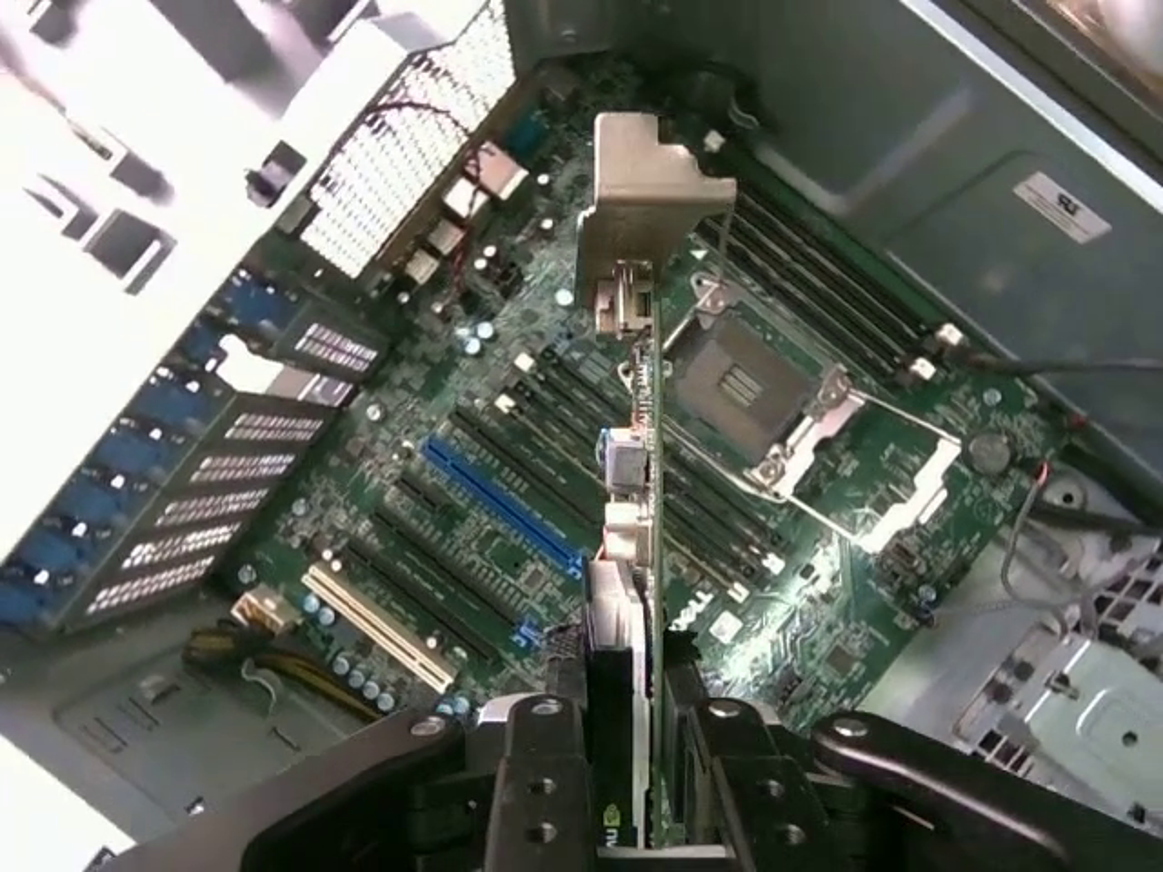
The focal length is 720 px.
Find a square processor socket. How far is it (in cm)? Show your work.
Pixel: (736, 382)
Opposite edges: (681, 341), (791, 428)
Span in the image = sqrt((791 - 681)^2 + (428 - 341)^2) = 140 px
Real span ≈ 6.7 cm
Depth = focal length * real span / span in the image = 720 * 6.7 / 140 = 34.5 cm
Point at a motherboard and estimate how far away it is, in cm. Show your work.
Pixel: (429, 540)
Opposite edges: (375, 279), (871, 684)
Span in the image = sqrt((871 - 375)^2 + (684 - 279)^2) = 640 px
Real span ≈ 29.9 cm
Depth = focal length * real span / span in the image = 720 * 29.9 / 640 = 33.6 cm
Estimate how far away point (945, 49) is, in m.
0.203
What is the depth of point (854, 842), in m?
0.094
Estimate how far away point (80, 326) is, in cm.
35.5
